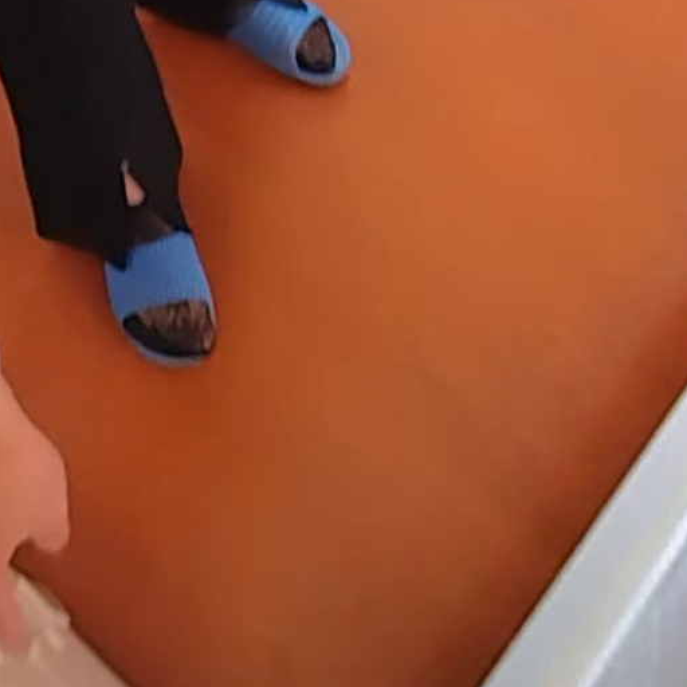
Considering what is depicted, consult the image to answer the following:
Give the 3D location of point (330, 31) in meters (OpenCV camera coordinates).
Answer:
(-0.016, -0.368, 1.035)

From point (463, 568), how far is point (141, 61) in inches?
22.29

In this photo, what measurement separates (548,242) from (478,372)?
0.270 meters

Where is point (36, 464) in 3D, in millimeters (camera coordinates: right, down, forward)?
(-157, 58, 489)

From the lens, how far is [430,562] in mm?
949

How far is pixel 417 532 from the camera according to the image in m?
0.966

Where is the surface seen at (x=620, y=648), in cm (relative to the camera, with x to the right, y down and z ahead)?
(18.8, 20.0, 68.1)

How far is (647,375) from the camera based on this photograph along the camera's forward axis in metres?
1.060

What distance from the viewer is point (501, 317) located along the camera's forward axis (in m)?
1.116

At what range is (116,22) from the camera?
697 millimetres

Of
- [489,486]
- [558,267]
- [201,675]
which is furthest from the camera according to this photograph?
[558,267]

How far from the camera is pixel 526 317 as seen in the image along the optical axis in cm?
112.3

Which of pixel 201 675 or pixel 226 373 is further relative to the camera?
pixel 226 373

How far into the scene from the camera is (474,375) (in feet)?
3.495

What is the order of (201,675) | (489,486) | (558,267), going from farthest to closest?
(558,267) > (489,486) > (201,675)

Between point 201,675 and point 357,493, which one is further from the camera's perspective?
point 357,493

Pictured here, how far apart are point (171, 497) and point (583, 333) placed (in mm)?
507

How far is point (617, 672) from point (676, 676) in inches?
2.92

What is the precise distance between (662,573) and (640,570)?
0.095ft

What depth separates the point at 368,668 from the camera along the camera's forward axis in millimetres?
903

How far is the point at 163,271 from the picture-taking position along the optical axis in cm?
92.4

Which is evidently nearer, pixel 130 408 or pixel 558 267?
pixel 130 408

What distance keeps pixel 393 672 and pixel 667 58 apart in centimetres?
104.0
